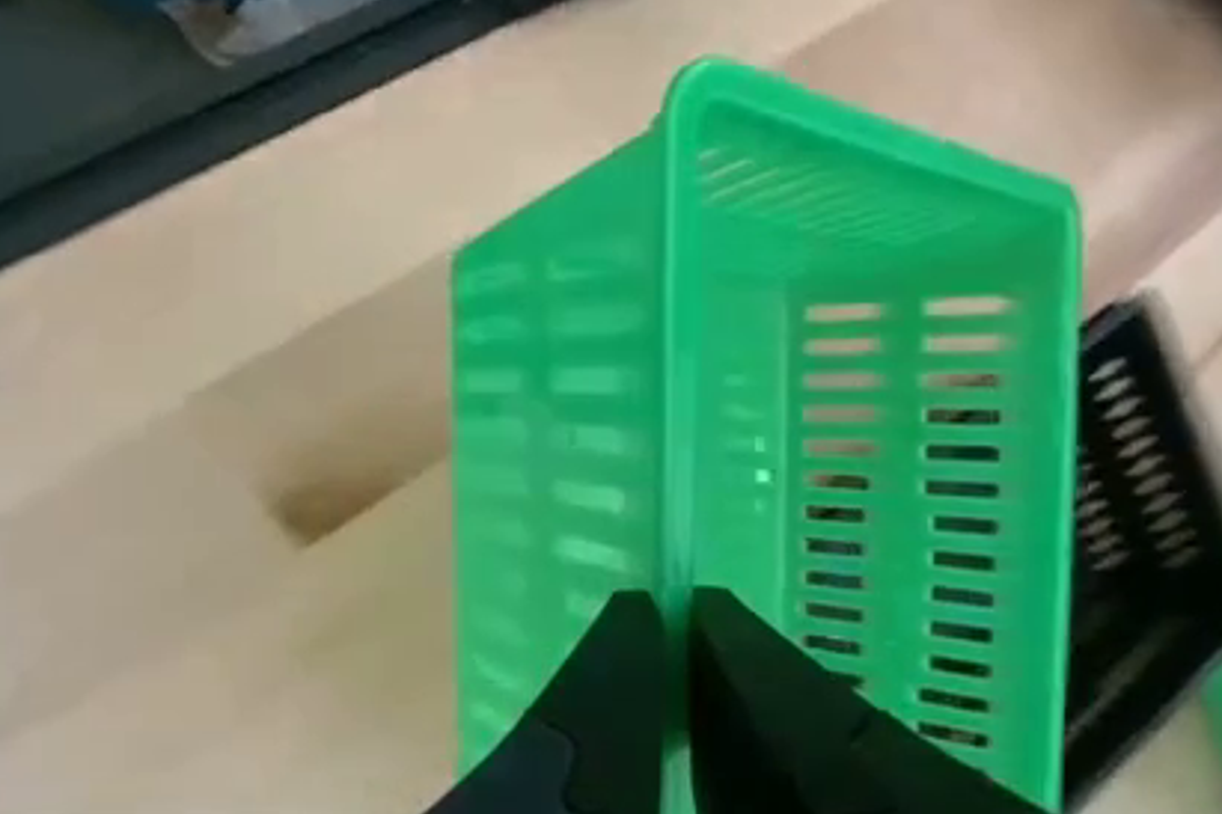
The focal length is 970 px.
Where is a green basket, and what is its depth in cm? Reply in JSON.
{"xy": [765, 340], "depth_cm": 19.4}
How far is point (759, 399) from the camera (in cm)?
19.5
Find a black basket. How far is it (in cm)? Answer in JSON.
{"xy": [1164, 571], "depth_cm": 31.4}
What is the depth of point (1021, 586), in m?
0.169
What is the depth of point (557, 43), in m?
0.274
